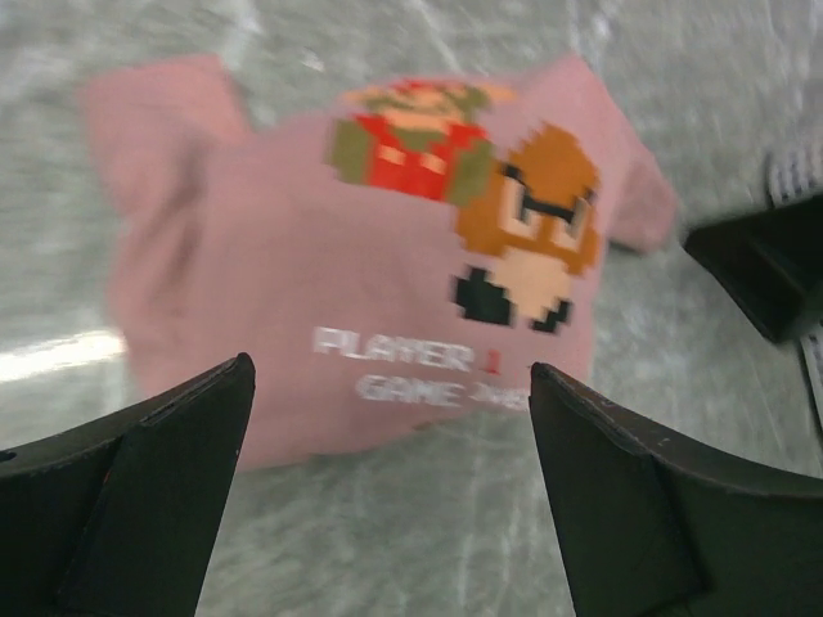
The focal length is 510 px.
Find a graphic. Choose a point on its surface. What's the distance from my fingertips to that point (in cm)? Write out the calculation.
Where the fingertips would meet: at (389, 371), depth ≈ 14.9 cm
Graphic: at (418, 142), depth ≈ 24.5 cm
Ahead = object depth − fingertip depth = 24.5 − 14.9 = 9.6 cm
Right of the fingertips ≈ 1.0 cm
Down from the fingertips ≈ -10.1 cm
Total distance = √(ahead² + right² + down²) = √(9.6² + 1.0² + (-10.1)²) = 14.0 cm
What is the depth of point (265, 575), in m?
0.255
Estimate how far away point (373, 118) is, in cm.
24.7
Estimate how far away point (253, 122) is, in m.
0.283
